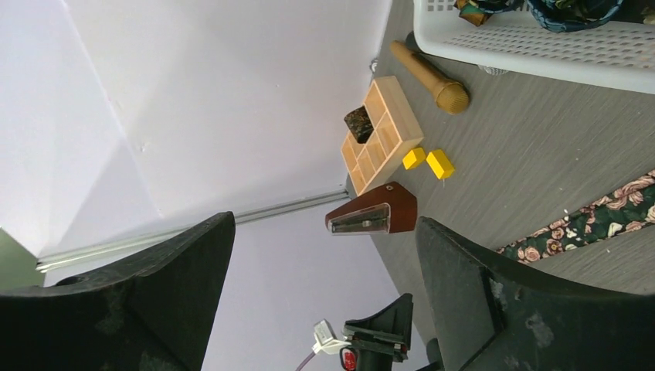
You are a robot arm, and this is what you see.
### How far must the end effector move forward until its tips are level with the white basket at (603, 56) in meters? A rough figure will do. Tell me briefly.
Roughly 0.18 m.

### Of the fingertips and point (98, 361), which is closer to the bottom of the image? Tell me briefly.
Point (98, 361) is nearer the bottom of the image than the fingertips.

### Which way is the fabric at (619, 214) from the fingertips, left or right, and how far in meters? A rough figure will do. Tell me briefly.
Maybe 0.32 m to the right.

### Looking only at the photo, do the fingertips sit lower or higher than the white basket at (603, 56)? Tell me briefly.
The fingertips are lower in the photo.

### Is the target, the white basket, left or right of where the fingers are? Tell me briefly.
Right!

